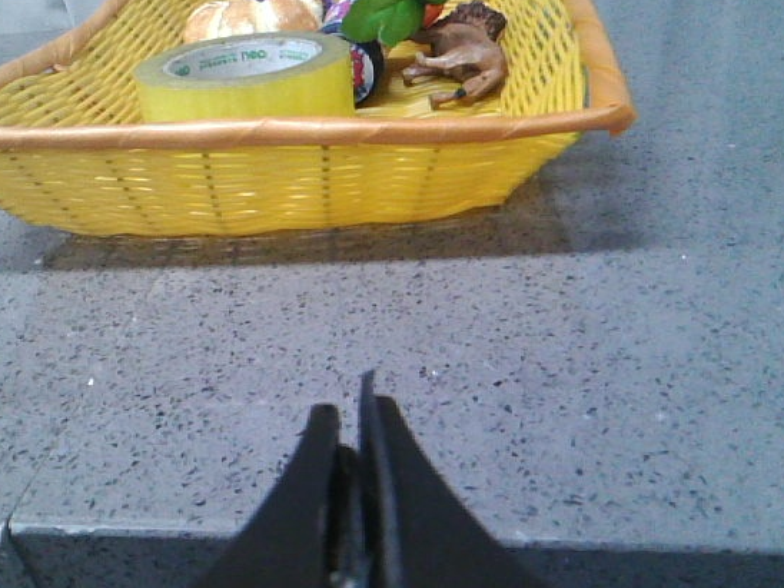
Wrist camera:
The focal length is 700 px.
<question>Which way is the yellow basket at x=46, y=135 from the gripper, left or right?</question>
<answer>Left.</answer>
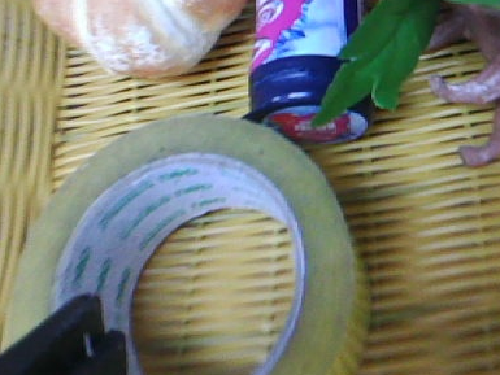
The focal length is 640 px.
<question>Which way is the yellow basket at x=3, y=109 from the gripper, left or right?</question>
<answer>Left.</answer>
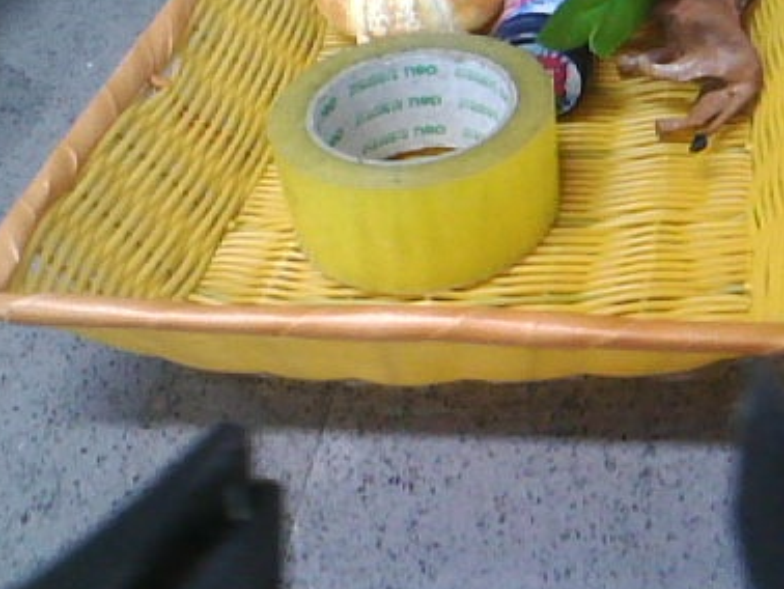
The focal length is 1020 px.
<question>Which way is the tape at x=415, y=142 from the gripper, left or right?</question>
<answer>Left.</answer>
